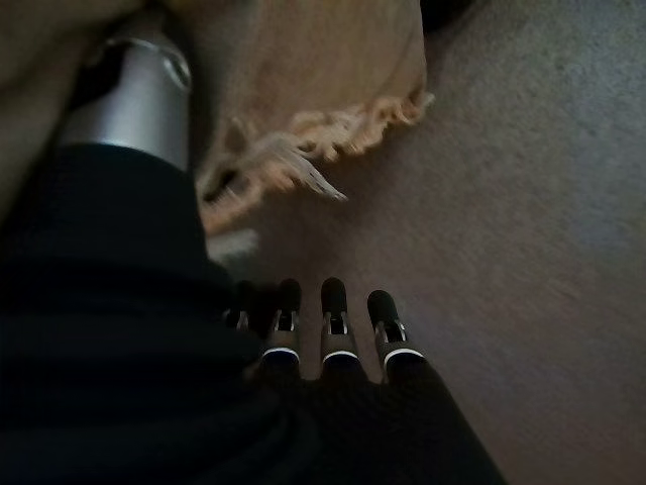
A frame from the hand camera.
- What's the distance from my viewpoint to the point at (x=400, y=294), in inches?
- 14.1 in
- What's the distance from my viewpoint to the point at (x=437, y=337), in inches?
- 14.5 in
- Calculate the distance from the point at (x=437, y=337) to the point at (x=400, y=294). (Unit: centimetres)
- 6.8 cm
